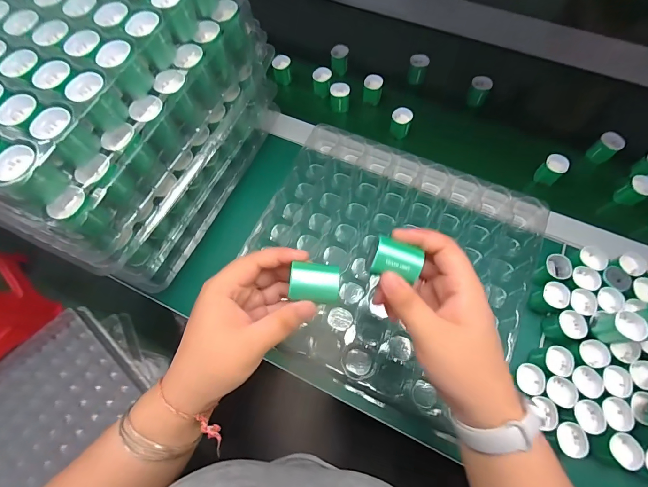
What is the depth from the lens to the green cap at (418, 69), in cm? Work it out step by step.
Opposite edges: (420, 53), (416, 85)
Actual span across the line of sight ~ 5.4 cm
Span in the image = sqrt((420 - 416)**2 + (85 - 53)**2) = 32 px
Focal length ~ 340 px
Depth = focal length * actual span / span in the image = 340 * 5.4 / 32 = 57.4 cm
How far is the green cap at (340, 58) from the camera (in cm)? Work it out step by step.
Opposite edges: (342, 44), (338, 76)
Actual span across the line of sight ~ 5.5 cm
Span in the image = sqrt((342 - 338)**2 + (76 - 44)**2) = 32 px
Depth = focal length * actual span / span in the image = 340 * 5.5 / 32 = 58.4 cm
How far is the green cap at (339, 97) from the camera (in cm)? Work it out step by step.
Opposite edges: (340, 82), (340, 113)
Actual span across the line of sight ~ 5.0 cm
Span in the image = 113 - 82 = 31 px
Depth = focal length * actual span / span in the image = 340 * 5.0 / 31 = 54.8 cm
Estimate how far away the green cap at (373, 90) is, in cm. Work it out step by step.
Opposite edges: (375, 74), (370, 104)
Actual span across the line of sight ~ 5.0 cm
Span in the image = sqrt((375 - 370)**2 + (104 - 74)**2) = 30 px
Depth = focal length * actual span / span in the image = 340 * 5.0 / 30 = 56.7 cm
